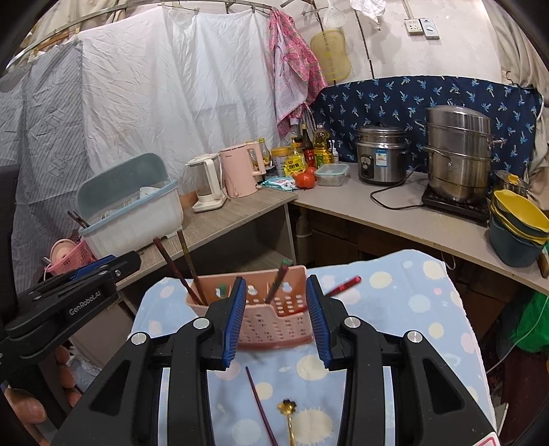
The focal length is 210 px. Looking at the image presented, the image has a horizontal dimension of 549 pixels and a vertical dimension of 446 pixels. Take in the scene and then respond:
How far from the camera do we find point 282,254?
110.9cm

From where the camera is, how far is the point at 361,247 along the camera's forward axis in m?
0.82

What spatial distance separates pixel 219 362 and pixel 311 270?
45.8cm

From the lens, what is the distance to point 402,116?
2.748ft

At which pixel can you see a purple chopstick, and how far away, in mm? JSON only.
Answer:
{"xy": [260, 405], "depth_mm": 252}

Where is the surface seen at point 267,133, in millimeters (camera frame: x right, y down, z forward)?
(-49, -563, 1148)

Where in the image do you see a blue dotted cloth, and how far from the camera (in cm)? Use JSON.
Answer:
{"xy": [405, 302], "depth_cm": 35.0}

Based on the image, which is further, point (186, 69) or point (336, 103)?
point (336, 103)

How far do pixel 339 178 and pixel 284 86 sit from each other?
2.289 feet

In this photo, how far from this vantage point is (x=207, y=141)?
37.74 inches

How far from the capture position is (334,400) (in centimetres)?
23.9

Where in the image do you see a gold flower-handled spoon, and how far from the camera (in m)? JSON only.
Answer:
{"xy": [288, 412], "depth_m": 0.234}

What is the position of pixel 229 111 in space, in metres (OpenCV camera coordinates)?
(-0.246, -0.629, 0.977)

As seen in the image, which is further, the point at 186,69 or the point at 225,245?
the point at 225,245

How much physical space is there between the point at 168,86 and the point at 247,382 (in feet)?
3.55

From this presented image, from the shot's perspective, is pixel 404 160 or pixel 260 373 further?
pixel 404 160

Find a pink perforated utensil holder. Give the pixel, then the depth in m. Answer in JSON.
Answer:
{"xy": [274, 323], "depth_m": 0.307}

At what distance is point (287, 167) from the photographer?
107.0 cm

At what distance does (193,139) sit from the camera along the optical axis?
2.896 ft

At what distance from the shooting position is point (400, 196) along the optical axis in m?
0.75

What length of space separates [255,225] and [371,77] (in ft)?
3.75
